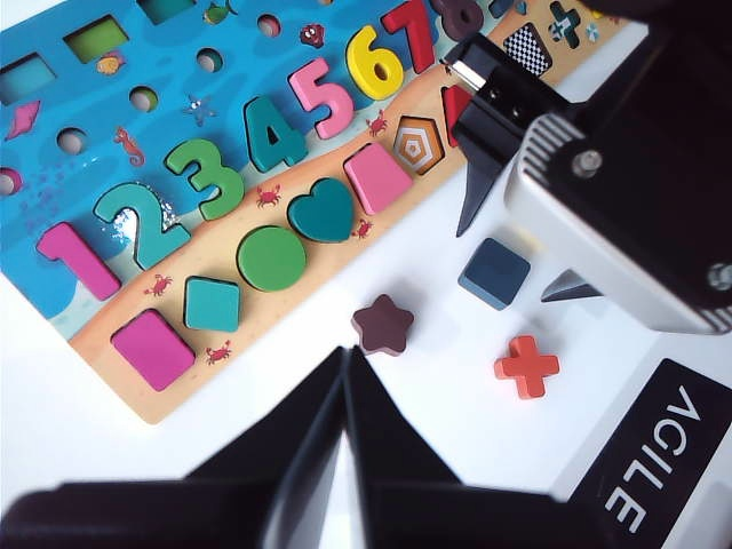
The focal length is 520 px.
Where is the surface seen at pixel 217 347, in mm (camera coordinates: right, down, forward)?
(-77, 35, 255)

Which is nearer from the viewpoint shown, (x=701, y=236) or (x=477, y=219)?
(x=701, y=236)

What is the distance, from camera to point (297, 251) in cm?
26.7

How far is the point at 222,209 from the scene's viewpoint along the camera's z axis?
0.834 feet

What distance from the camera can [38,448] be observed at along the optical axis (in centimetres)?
22.8

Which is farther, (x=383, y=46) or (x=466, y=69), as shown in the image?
(x=383, y=46)

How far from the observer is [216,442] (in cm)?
24.6

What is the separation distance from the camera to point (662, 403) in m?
0.30

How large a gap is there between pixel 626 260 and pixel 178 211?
199 mm

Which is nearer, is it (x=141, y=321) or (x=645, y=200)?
(x=645, y=200)

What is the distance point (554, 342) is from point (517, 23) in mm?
212

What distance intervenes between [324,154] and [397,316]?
0.10 metres

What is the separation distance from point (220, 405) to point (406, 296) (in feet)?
0.37

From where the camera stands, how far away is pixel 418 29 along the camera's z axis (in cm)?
30.4

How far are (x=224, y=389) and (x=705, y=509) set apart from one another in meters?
0.27

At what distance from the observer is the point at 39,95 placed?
0.744 feet

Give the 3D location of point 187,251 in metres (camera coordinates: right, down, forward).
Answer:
(-0.091, -0.012, 0.250)

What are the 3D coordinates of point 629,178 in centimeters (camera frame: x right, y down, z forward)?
(6.1, -2.3, 12.6)

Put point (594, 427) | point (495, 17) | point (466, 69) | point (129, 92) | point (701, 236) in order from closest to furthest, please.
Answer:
point (701, 236) < point (466, 69) < point (129, 92) < point (594, 427) < point (495, 17)

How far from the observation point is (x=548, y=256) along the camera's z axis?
320mm

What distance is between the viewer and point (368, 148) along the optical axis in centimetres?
28.7

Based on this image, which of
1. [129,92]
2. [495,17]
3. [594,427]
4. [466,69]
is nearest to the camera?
[466,69]
